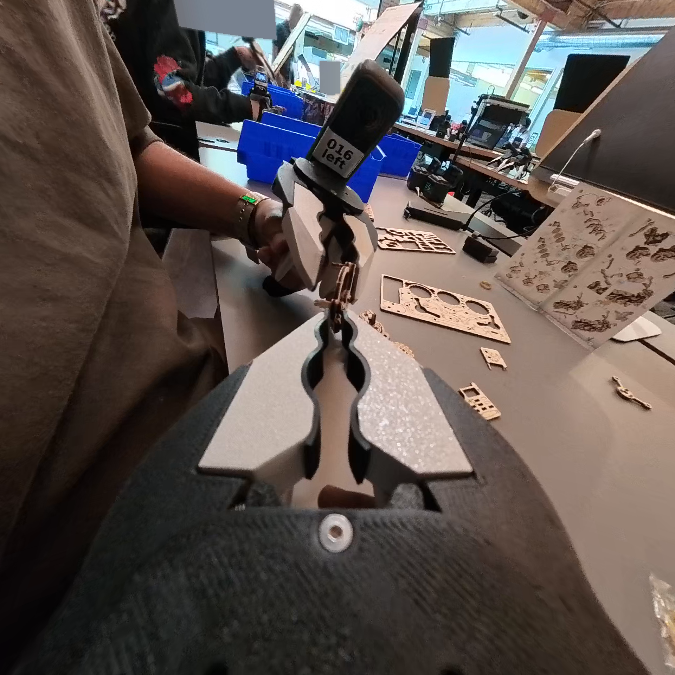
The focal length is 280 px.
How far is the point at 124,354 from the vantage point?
0.18 metres

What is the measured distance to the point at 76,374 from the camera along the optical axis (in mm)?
124

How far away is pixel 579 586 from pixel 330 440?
16.4cm

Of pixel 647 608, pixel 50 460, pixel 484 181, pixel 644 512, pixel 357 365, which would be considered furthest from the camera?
pixel 484 181

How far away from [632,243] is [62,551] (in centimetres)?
58.7

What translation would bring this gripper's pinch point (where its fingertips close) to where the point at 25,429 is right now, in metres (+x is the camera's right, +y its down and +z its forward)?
(-0.110, 0.047, -0.053)

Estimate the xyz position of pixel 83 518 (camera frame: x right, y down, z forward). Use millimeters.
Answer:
(-120, 85, 134)

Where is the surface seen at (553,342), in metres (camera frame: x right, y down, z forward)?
(0.284, 0.007, 0.371)

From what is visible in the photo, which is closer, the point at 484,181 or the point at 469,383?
the point at 469,383

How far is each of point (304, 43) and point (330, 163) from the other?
6.07 m

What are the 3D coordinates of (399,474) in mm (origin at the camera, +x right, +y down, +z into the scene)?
(14, 32, 66)

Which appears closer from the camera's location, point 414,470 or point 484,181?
point 414,470

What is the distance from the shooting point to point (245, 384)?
0.09 metres

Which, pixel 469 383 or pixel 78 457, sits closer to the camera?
pixel 78 457

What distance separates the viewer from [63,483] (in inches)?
5.04

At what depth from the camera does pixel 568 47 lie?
190.09 inches

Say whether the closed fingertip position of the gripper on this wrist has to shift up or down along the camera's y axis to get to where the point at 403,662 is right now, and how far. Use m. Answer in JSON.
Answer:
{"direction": "down", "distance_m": 0.057}

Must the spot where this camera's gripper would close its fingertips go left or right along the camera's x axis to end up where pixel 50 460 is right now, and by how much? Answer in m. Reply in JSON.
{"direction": "left", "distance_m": 0.128}

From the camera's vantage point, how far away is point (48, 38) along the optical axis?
0.444 feet

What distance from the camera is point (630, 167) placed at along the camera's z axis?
0.39 meters

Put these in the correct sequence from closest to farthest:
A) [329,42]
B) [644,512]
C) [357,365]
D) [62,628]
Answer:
[62,628], [357,365], [644,512], [329,42]

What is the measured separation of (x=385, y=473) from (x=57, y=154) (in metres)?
0.20

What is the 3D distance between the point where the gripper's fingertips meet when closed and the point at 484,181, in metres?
2.52

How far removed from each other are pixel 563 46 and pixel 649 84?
7275 millimetres

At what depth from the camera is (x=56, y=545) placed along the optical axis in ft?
0.41

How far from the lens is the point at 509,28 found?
491.8 cm

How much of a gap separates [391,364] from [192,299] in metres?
0.38
